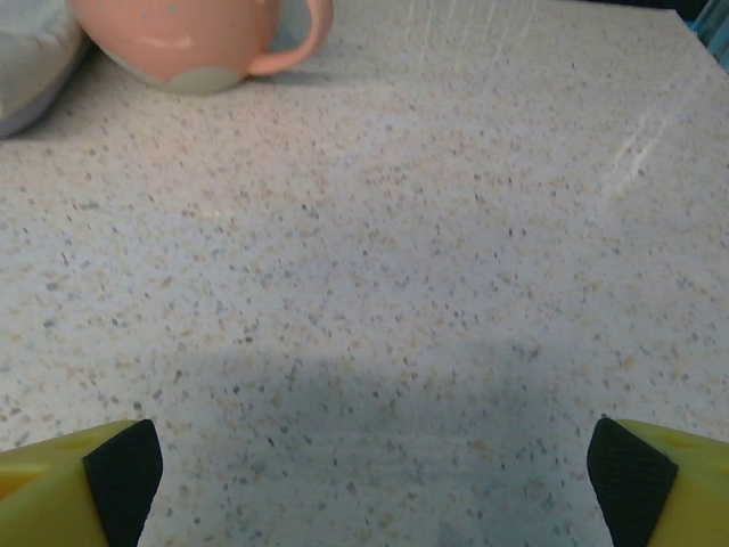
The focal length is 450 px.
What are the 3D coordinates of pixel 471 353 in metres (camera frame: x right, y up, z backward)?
(0.041, -0.029, -0.174)

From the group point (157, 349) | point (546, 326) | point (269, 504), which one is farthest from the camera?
point (546, 326)

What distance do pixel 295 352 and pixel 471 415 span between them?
0.068 m

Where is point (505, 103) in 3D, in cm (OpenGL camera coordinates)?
(8.8, 11.1, -28.1)

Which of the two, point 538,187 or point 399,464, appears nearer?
point 399,464

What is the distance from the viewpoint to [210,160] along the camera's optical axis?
225mm

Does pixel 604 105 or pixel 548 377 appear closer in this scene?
pixel 548 377

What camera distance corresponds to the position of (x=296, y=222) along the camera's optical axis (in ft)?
0.674

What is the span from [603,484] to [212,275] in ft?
0.502

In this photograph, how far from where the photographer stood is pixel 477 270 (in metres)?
0.198

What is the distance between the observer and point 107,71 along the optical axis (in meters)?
0.263

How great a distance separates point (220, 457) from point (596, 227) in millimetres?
198

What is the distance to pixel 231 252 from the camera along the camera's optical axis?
0.192 metres

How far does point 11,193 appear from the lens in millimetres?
201

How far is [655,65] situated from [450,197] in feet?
0.771

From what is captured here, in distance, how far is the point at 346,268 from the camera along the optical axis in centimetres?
19.3

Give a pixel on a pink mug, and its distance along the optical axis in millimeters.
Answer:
(194, 40), 212 millimeters

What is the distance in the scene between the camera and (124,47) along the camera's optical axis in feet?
0.712
